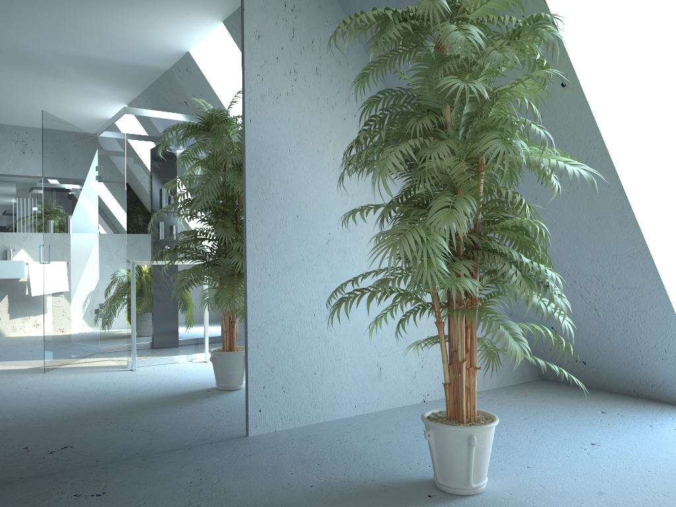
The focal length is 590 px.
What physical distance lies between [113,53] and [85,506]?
1.82m

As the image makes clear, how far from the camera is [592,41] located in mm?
2571

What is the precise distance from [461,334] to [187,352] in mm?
1286

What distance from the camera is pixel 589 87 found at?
2551 millimetres

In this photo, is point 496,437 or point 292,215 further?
point 292,215

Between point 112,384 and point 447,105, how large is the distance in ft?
5.89

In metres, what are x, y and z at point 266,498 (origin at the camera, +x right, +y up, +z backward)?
(-0.26, -0.88, -2.10)

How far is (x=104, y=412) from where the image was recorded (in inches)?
98.0

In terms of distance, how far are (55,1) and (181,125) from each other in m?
0.69

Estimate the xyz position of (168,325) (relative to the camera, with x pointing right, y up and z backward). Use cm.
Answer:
(-77, -33, -265)

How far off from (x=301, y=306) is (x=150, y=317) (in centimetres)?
76

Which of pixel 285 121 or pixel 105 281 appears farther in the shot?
pixel 285 121

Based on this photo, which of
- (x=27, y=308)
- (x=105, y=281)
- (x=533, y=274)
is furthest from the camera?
(x=105, y=281)

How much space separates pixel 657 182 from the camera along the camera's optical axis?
9.37ft

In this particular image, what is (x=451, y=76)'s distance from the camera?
1.81 meters

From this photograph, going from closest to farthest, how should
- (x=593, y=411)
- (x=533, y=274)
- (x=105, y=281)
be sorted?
1. (x=533, y=274)
2. (x=105, y=281)
3. (x=593, y=411)

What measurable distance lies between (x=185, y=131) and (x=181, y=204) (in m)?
0.34

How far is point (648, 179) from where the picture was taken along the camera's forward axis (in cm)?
281

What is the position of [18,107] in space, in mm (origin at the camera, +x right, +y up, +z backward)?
(-1271, 581, -2326)

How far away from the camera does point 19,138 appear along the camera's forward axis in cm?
233

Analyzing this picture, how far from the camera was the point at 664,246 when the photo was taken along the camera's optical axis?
2885 mm

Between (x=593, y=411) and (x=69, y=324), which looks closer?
(x=69, y=324)

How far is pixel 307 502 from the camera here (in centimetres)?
206
